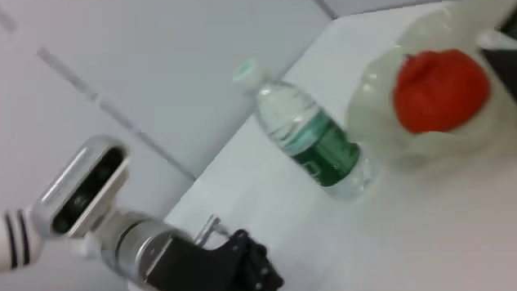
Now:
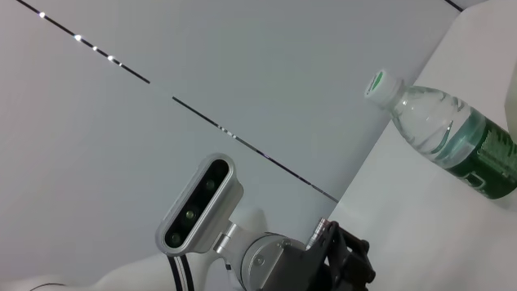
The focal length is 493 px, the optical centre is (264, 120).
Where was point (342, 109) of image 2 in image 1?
[213, 92]
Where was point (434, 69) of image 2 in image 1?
[300, 69]
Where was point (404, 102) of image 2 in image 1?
[265, 92]
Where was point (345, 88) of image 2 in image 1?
[219, 72]
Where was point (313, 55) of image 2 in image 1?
[192, 34]
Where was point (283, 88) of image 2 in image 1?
[158, 61]
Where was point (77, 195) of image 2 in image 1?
out of view
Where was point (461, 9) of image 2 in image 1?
[334, 18]
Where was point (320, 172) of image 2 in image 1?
[182, 148]
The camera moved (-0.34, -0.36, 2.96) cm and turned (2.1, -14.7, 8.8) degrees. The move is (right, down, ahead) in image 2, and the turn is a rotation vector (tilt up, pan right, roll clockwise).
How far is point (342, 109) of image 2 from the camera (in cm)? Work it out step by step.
In image 1: (213, 92)
Lens distortion: small
Corrected for the turn = (213, 92) rotated by (-2.1, 14.7, -8.8) degrees = (337, 108)
Disparity in x = 337 - 342 = -5 px, too small to triangulate
Estimated depth: about 87.9 cm
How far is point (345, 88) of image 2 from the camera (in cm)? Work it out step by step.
In image 1: (219, 72)
Lens distortion: small
Corrected for the turn = (219, 72) rotated by (-2.1, 14.7, -8.8) degrees = (340, 88)
Disparity in x = 340 - 345 = -5 px, too small to triangulate
Estimated depth: about 87.5 cm
